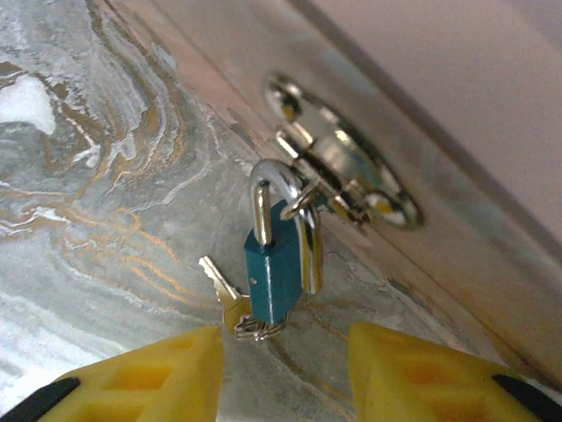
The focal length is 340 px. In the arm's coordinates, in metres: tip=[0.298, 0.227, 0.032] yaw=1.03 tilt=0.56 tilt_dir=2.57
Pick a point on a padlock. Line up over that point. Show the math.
Padlock: at (284, 250)
Going straight down, the gripper lands at: (284, 327)
Offset right in the picture ≈ -0.001 m
Offset up in the picture ≈ 0.024 m
Picture right, in the arm's axes = (cos(yaw), sin(yaw)) = (cos(1.03), sin(1.03)) = (0.515, 0.857)
Picture up, in the arm's axes = (-sin(yaw), cos(yaw)) = (-0.857, 0.515)
Move = offset right * picture right + offset up * picture up = -0.001 * (0.515, 0.857) + 0.024 * (-0.857, 0.515) = (-0.021, 0.012) m
Goal = tip + move = (0.298, 0.227) + (-0.021, 0.012) = (0.277, 0.239) m
Length of the move = sqrt((-0.021)^2 + 0.012^2) = 0.024 m
Lined up to begin with (within 0.02 m)? 0.024 >= 0.02, so no
